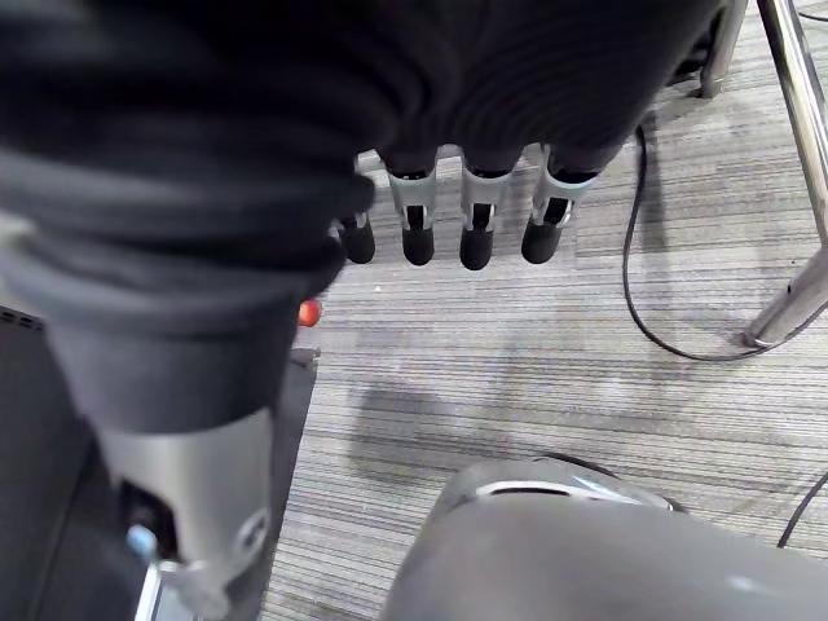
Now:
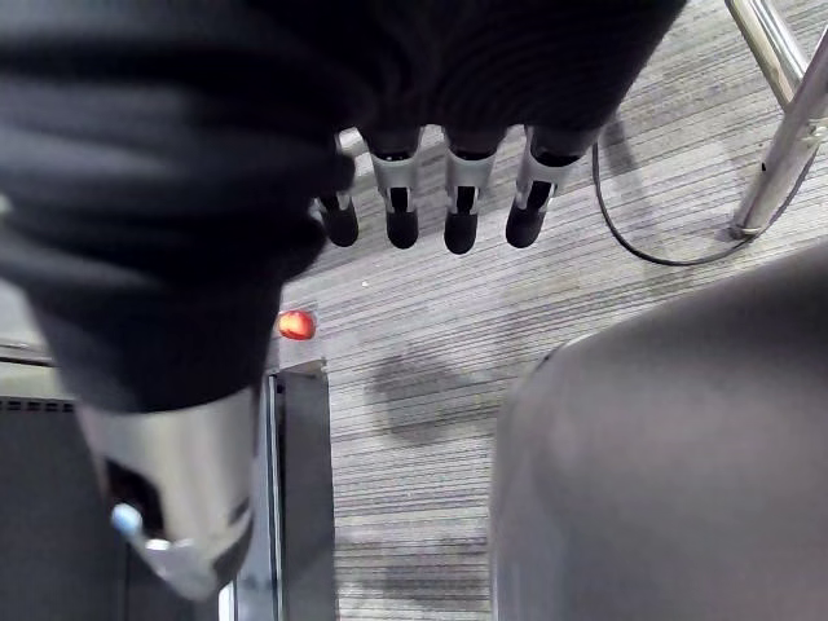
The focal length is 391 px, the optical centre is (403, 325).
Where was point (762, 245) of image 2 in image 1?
[771, 359]
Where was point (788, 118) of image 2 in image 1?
[824, 248]
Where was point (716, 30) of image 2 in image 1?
[777, 140]
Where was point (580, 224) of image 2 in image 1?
[599, 289]
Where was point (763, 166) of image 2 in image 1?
[790, 287]
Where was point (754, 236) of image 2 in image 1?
[765, 348]
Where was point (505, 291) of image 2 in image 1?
[510, 334]
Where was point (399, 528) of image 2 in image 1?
[345, 537]
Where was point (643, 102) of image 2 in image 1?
[689, 190]
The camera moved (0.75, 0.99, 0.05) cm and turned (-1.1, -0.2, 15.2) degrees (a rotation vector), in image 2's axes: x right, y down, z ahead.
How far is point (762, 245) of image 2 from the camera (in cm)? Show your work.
Match in image 1: (771, 359)
Lens distortion: small
With the camera's turn undone = (771, 359) rotated by (1.1, 0.2, -15.2) degrees = (769, 253)
Parallax in y = 253 - 245 = 8 px, too small to triangulate
Estimated depth ≈ 47.0 cm
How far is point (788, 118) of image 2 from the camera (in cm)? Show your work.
Match in image 1: (824, 248)
Lens distortion: small
With the camera's turn undone = (824, 248) rotated by (1.1, 0.2, -15.2) degrees = (793, 131)
Parallax in y = 131 - 118 = 13 px
Pixels from centre = 131 - 325 = -194 px
Depth = (focal length · move down - pixels from centre · move ahead) / parallax = (391 · 0.99 - (-194) · 0.05) / 13 = (387.09 - (-9.7)) / 13 = 396.79 / 13 = 30.5 cm
